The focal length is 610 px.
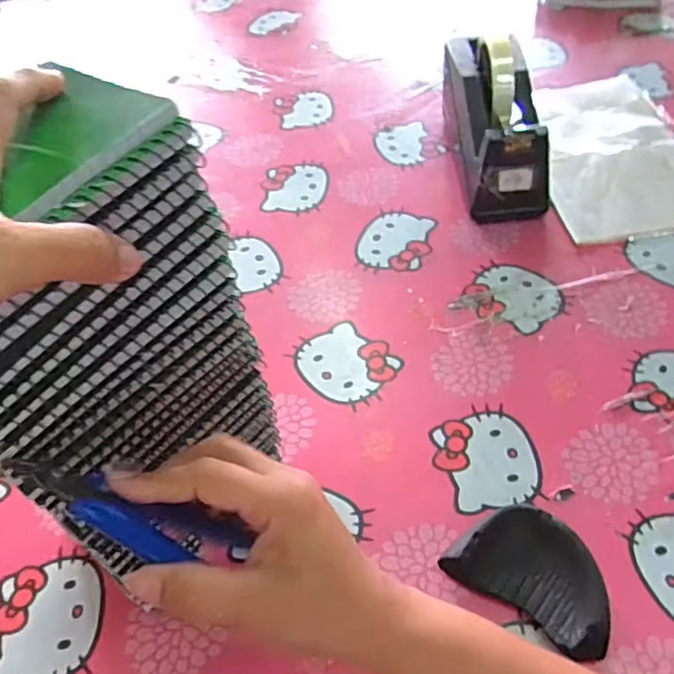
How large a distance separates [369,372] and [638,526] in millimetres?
230

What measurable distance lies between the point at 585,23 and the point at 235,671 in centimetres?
90.2

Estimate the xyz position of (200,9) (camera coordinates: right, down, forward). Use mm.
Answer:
(-211, -507, 981)

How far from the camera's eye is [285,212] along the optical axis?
647 millimetres

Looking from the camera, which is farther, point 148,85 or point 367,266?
point 148,85

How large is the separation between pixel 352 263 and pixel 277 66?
0.407 m

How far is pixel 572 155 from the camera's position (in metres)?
0.651

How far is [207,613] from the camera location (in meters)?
0.246

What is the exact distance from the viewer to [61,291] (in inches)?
9.37

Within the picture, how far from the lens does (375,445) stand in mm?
463

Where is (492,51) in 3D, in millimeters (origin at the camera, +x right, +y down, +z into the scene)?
(149, -273, 587)

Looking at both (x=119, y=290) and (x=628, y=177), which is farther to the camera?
(x=628, y=177)

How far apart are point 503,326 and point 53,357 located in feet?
1.231

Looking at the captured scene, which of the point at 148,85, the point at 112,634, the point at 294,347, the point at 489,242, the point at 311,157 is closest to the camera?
the point at 112,634

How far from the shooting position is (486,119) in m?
0.593

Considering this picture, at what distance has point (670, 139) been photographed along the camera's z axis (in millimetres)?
659

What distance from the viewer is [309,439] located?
1.554ft

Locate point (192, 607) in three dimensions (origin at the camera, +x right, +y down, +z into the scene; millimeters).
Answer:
(-58, 108, 245)

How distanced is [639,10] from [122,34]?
0.765m

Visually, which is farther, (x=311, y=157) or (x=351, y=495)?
(x=311, y=157)

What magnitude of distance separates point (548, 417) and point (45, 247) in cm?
37.6

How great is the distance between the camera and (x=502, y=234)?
592 millimetres

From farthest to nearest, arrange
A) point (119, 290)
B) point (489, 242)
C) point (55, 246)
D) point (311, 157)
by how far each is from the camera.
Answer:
1. point (311, 157)
2. point (489, 242)
3. point (119, 290)
4. point (55, 246)
